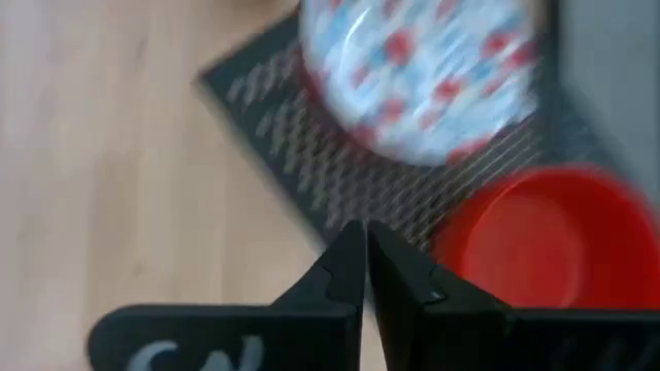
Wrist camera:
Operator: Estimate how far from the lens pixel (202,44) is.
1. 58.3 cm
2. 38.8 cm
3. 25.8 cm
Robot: 2.
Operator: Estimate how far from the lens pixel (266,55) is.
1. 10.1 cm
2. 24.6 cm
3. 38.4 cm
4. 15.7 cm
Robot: 2.
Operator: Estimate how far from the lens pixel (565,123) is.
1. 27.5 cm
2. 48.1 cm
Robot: 1.
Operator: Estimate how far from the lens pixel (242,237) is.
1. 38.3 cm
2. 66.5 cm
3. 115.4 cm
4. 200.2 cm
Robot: 1.
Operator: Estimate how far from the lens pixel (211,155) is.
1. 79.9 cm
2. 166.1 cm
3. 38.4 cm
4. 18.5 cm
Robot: 3.
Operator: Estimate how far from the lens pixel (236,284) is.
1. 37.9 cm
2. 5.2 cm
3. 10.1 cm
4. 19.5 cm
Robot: 1.
